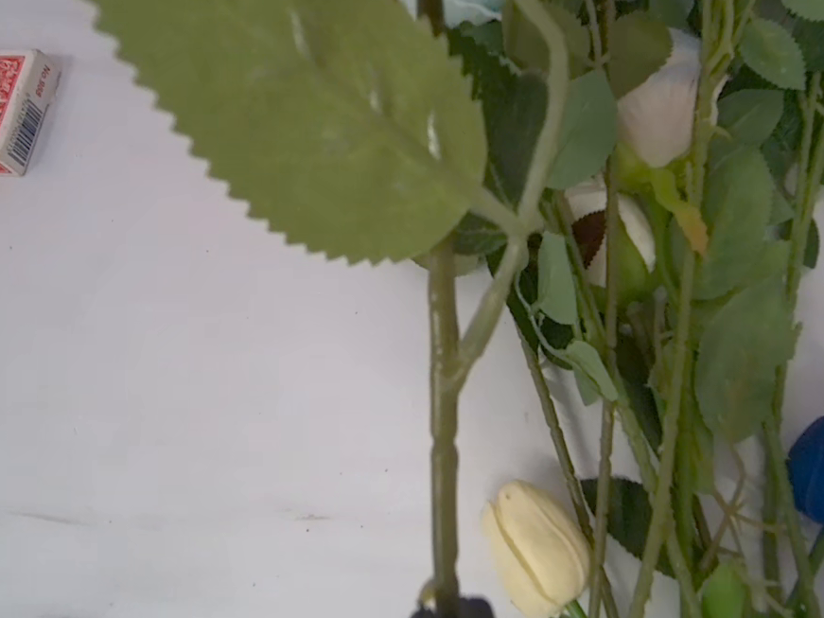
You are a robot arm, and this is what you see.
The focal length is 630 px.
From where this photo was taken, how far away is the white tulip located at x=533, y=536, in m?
Roughly 0.225 metres from the viewpoint.
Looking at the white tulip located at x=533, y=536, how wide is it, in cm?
Approximately 3.2 centimetres.
